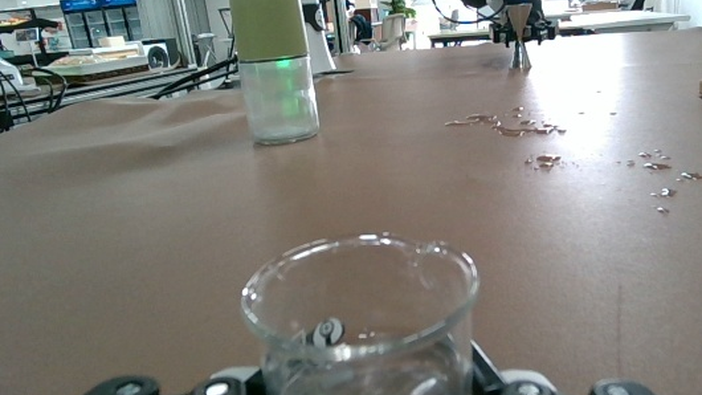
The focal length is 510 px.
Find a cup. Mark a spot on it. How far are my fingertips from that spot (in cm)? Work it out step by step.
Where the fingertips would meet: at (393, 342), depth ~ 16.4 cm
Cup: at (360, 318), depth ~ 16.4 cm
Ahead = object depth - fingertip depth = 16.4 - 16.4 = 0.0 cm
Right of the fingertips ~ -1.0 cm
Down from the fingertips ~ -0.8 cm
Straight-line distance = sqrt(ahead**2 + right**2 + down**2) = sqrt(0.0**2 + (-1.0)**2 + (-0.8)**2) = 1.3 cm
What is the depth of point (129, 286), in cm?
24.5
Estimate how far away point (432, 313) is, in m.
0.17
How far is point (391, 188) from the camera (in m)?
0.35
